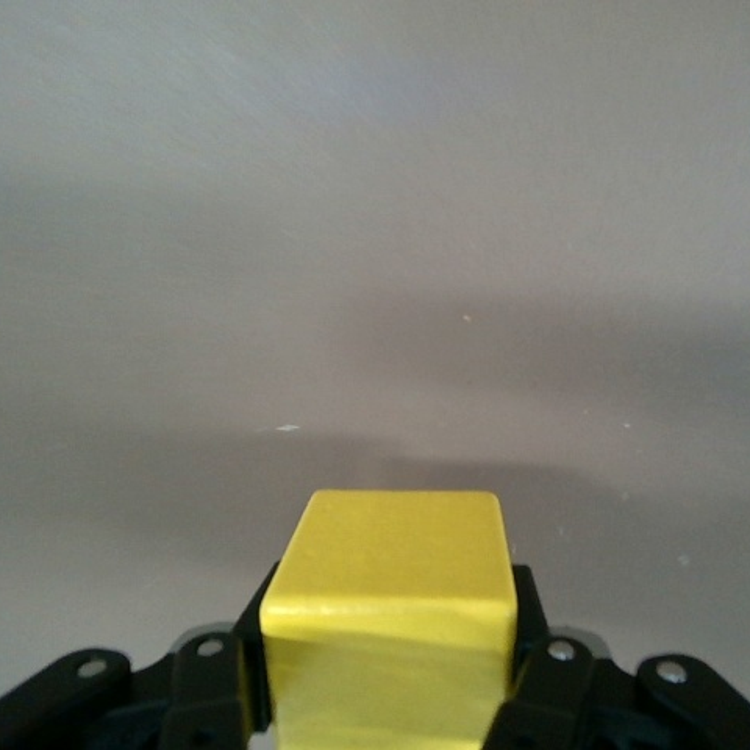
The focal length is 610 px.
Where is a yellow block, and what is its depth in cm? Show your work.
Position in the image: (388, 605)
Opposite edges: (261, 620), (514, 620)
Size in pixels = 514 − 261 = 253 px
Actual size ≈ 5.0 cm
Distance from the camera = focal length × actual size / size in pixels = 610 × 5.0 / 253 = 12.1 cm
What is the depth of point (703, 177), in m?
0.18
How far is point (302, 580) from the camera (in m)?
0.13
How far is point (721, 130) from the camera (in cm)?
17.9
